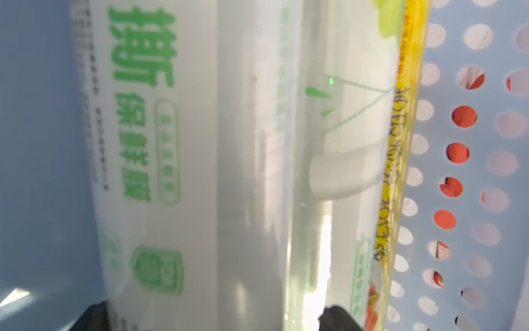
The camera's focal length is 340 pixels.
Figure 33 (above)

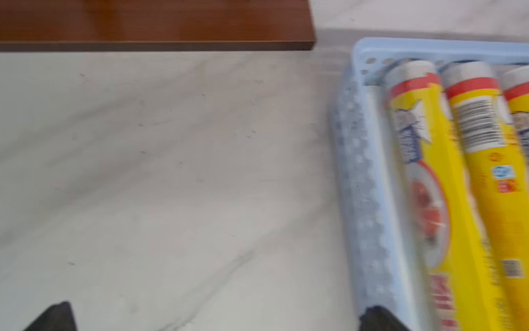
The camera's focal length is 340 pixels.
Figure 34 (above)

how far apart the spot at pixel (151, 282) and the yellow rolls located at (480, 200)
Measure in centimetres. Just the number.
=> 26.4
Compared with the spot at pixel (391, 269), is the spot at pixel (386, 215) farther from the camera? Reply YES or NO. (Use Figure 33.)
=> NO.
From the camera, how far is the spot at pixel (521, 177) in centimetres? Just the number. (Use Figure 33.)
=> 14.6
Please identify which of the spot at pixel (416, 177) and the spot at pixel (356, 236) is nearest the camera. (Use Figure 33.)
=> spot at pixel (356, 236)
